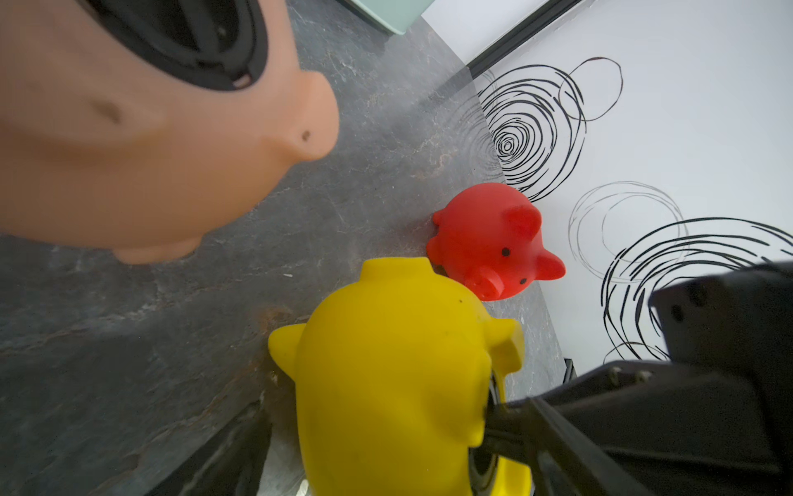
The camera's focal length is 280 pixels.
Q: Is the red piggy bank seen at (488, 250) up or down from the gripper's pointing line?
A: down
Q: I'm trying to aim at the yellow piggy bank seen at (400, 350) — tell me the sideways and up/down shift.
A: 0.2 centimeters to the right, then 1.6 centimeters up
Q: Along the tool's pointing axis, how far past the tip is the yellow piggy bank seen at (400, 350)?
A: 0.9 centimeters
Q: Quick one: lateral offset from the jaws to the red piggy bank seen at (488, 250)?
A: 8.4 centimeters to the right
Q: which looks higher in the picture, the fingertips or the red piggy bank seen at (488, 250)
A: the red piggy bank seen at (488, 250)
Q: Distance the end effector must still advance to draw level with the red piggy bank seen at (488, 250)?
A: 15.6 centimeters
